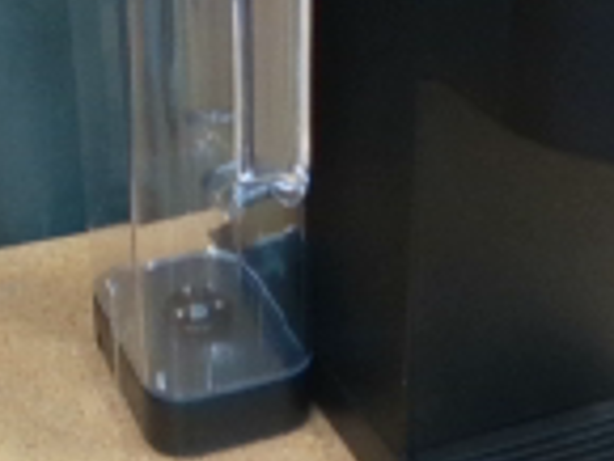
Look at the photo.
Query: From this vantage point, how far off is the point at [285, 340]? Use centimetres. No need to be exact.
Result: 56
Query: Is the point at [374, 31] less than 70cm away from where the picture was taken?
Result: Yes.
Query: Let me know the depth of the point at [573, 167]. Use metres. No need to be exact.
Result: 0.49
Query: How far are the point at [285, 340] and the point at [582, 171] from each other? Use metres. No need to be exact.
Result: 0.15
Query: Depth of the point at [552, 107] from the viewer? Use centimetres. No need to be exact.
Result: 38
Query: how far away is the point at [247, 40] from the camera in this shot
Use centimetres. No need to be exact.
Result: 45
